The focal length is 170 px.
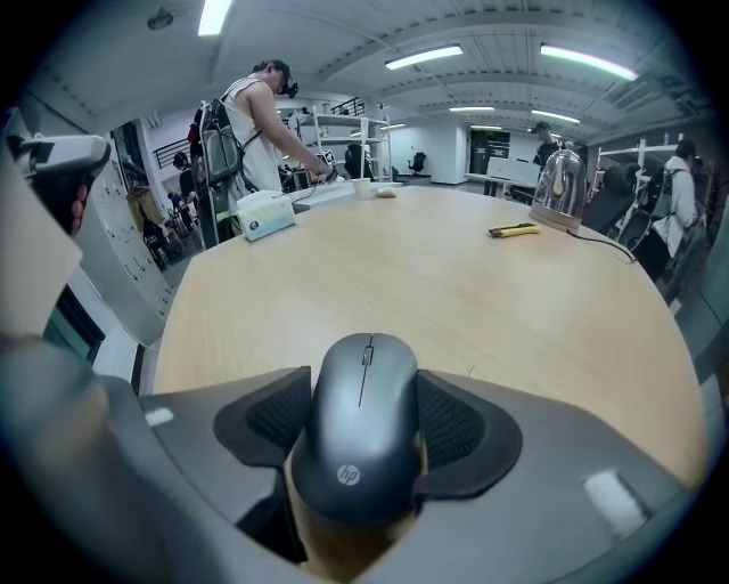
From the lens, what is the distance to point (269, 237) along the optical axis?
0.38 meters

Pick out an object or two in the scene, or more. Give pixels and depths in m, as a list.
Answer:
- computer mouse (362, 424): 0.070 m

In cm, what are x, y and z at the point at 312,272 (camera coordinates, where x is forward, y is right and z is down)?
(22.2, -6.8, -1.9)

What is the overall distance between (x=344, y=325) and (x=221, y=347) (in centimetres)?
12.4

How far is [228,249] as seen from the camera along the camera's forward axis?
0.37m

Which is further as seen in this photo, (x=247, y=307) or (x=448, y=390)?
(x=247, y=307)

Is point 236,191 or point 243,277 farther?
point 236,191

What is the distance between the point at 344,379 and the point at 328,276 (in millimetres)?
143

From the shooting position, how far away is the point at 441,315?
0.14m

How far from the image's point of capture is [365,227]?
13.45 inches

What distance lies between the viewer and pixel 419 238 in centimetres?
27.2

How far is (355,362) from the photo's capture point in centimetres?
9.3

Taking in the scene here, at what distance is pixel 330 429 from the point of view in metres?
0.07

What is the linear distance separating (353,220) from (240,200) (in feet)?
0.93

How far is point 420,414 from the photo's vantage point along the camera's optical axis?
3.07 inches

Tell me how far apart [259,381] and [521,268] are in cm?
28.6

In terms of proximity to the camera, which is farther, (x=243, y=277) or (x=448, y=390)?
(x=243, y=277)

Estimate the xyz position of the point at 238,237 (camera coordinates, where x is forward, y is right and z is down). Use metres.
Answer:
(0.437, -0.373, -0.144)
